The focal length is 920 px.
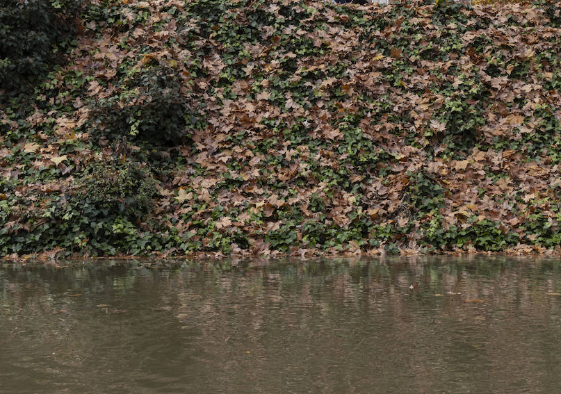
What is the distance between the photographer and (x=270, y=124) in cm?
1340

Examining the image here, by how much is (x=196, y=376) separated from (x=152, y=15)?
34.5 ft

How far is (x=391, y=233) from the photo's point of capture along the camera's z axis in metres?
11.6

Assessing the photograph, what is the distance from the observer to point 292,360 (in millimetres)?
6075

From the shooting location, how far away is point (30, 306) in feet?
27.3

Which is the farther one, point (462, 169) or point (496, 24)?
point (496, 24)

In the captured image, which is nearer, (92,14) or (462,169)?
(462,169)

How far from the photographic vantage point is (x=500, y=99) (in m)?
13.6

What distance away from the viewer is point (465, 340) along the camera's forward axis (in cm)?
655

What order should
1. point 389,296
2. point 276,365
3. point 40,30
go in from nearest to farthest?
point 276,365 → point 389,296 → point 40,30

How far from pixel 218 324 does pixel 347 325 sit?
102cm

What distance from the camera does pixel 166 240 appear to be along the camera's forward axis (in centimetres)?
1163

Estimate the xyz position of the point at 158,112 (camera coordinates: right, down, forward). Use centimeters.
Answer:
(-171, -118, 1295)

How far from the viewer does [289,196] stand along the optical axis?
40.1 ft

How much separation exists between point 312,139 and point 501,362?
756 centimetres

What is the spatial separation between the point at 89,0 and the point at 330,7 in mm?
3977

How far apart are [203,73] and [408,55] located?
3.23 m

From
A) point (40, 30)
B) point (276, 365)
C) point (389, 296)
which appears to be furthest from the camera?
point (40, 30)

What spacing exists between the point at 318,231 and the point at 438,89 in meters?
3.51

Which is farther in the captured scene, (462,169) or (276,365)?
(462,169)

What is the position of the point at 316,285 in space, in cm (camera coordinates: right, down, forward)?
(36, 89, 918)

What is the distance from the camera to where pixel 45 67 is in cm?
1422

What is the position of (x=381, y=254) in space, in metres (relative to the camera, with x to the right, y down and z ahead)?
(1.26, 0.71, 11.29)
